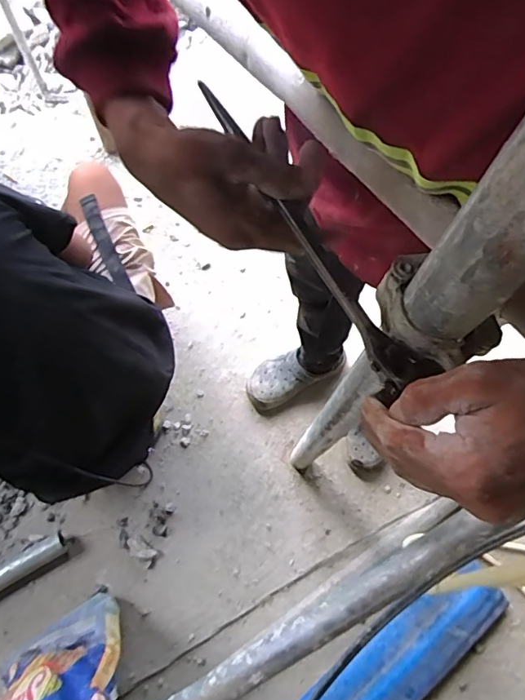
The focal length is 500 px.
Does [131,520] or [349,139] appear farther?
[131,520]

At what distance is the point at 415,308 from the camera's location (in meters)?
0.30

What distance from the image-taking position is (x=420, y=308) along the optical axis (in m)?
0.29

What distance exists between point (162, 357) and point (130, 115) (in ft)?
2.00

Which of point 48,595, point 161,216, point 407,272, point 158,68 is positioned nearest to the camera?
point 407,272

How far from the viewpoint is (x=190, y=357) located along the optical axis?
4.277ft

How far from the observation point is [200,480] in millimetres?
1213

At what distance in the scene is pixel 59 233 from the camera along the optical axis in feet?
2.53

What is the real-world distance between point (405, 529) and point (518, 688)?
1.303 feet

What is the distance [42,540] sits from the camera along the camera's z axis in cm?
114.4

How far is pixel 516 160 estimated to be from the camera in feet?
0.59

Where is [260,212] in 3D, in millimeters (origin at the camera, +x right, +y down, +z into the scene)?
(-1, -95, 344)

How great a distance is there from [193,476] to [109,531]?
0.22 meters

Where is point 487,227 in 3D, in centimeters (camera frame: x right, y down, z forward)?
(9.4, -5.1, 21.0)

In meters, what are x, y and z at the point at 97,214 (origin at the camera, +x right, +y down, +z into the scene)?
(-0.319, -0.262, 0.965)

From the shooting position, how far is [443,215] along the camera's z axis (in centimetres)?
35.7

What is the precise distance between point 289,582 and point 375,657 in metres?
0.22

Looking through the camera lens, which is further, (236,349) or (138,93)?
(236,349)

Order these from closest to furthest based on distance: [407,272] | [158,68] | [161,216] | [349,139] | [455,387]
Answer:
[455,387]
[407,272]
[158,68]
[349,139]
[161,216]

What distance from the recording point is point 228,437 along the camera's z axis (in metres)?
1.25

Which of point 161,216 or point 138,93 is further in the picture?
point 161,216

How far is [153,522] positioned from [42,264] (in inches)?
27.48

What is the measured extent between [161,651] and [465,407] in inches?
42.72
